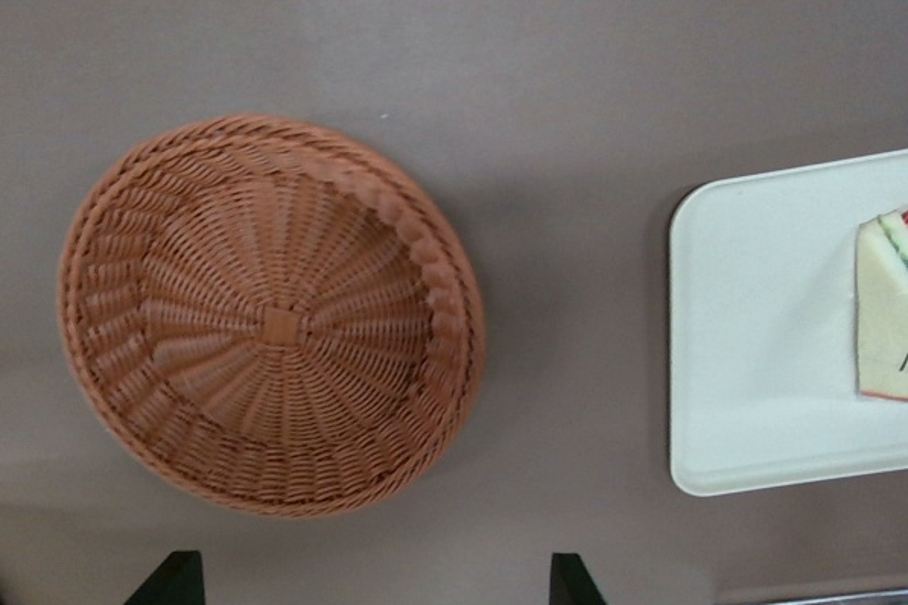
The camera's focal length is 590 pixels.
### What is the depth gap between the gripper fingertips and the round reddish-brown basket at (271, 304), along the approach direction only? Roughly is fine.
Counting only the direction the gripper points, the round reddish-brown basket at (271, 304) is ahead of the jaw tips by 29 cm.

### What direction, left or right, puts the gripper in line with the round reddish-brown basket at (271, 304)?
Horizontally, the round reddish-brown basket at (271, 304) is offset from the gripper to the left.

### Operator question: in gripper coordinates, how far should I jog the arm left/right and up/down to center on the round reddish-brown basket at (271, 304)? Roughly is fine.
In the gripper's frame, pointing the fingers straight at the round reddish-brown basket at (271, 304) calls for a shift of 10 cm left and 6 cm up.

